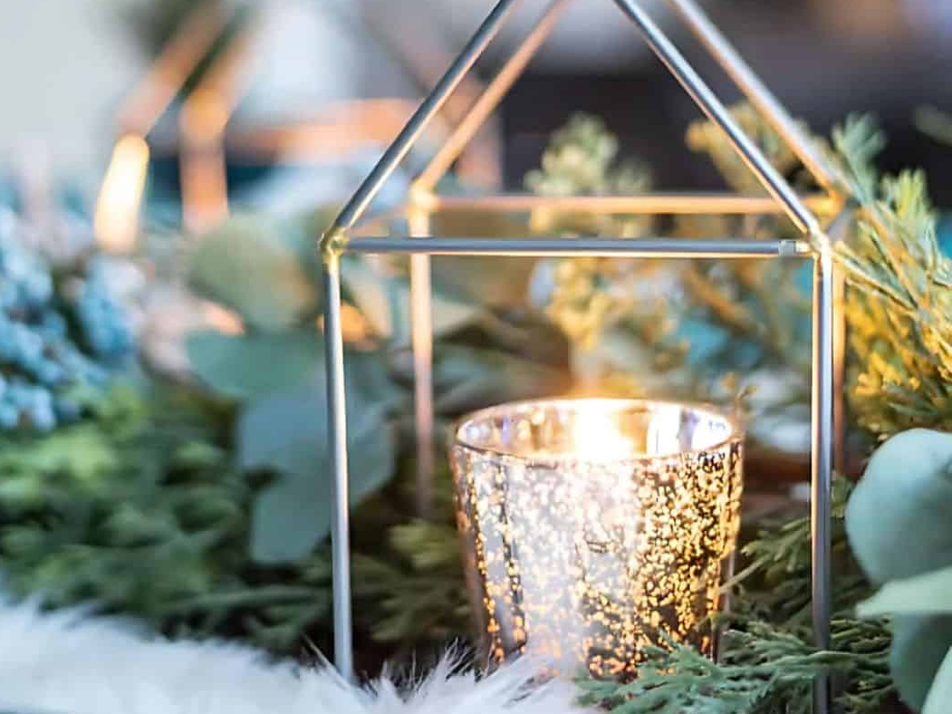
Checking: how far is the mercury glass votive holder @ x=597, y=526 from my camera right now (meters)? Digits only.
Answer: 0.491
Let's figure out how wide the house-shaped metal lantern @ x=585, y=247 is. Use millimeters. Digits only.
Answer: 133
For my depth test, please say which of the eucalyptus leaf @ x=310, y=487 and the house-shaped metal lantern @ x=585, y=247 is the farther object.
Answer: eucalyptus leaf
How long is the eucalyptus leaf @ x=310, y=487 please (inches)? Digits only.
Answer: 2.1
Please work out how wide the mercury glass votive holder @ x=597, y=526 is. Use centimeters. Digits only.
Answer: 7.0
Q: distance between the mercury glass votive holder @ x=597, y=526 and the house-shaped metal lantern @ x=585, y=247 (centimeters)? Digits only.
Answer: 6.6
